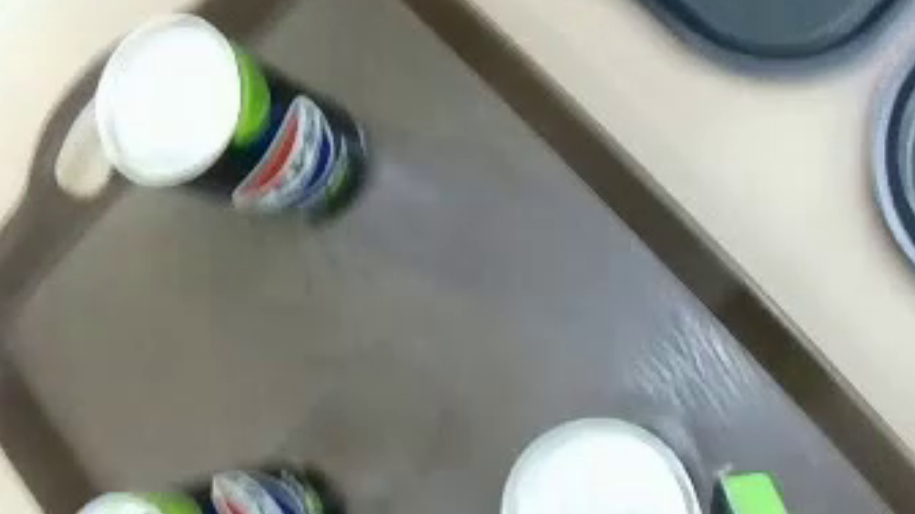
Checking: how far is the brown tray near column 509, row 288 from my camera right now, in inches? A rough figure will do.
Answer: Approximately 15 inches.
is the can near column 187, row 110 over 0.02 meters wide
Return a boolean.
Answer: True
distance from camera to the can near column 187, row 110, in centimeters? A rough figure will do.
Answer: Its depth is about 29 centimeters.
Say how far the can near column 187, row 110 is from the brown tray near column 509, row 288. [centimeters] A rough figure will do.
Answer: Just about 15 centimeters.
